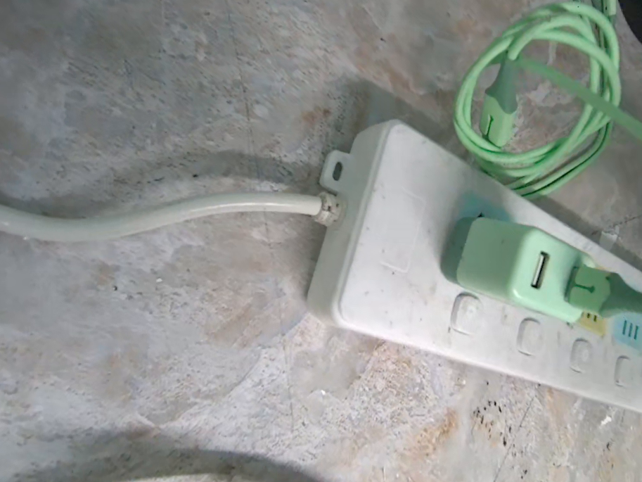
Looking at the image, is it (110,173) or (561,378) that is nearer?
(110,173)

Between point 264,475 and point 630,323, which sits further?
point 630,323

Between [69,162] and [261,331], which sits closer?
[69,162]

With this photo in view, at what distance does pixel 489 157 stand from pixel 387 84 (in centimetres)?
5.9

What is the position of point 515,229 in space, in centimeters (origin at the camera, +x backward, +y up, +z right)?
(-15.6, 0.4, 6.8)

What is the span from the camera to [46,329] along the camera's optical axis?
0.17 meters

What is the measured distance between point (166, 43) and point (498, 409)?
21.5 centimetres

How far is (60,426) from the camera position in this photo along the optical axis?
172 millimetres

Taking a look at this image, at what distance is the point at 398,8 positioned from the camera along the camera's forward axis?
22.0 centimetres

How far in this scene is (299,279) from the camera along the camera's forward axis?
7.90 inches

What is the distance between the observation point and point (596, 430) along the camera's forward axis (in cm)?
27.2

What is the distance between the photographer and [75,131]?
0.17m

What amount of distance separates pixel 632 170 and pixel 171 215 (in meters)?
0.29

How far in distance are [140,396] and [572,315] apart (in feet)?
0.50

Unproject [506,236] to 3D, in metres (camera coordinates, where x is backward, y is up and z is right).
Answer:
(-0.158, 0.002, 0.066)

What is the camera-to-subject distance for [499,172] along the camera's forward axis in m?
0.20

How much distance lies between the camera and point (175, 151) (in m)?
0.18

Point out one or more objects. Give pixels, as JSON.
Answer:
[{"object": "green cable", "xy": [542, 115]}]
